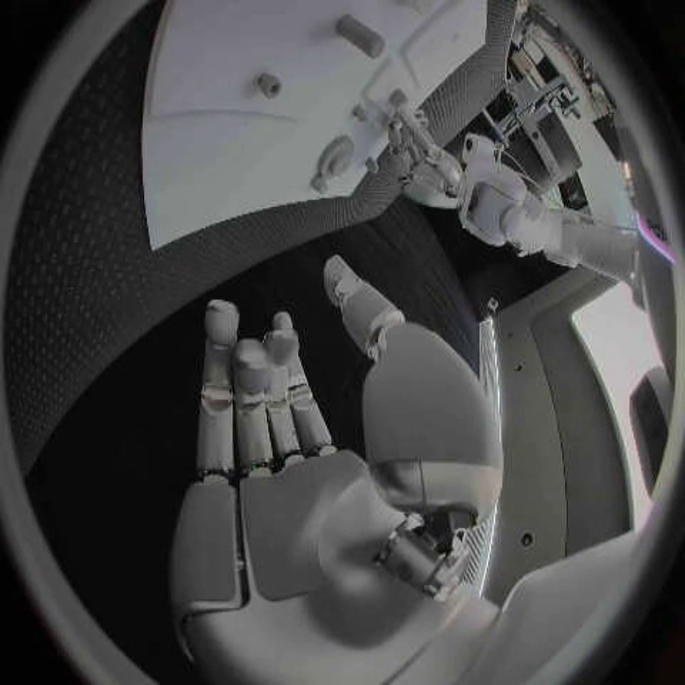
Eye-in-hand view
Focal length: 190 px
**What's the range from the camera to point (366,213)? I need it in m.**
0.611

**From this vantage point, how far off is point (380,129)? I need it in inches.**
9.3

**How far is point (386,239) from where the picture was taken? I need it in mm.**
1604

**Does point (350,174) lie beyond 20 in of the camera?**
no

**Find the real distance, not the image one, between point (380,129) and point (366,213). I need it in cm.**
38.3

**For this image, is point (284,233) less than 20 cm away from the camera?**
no

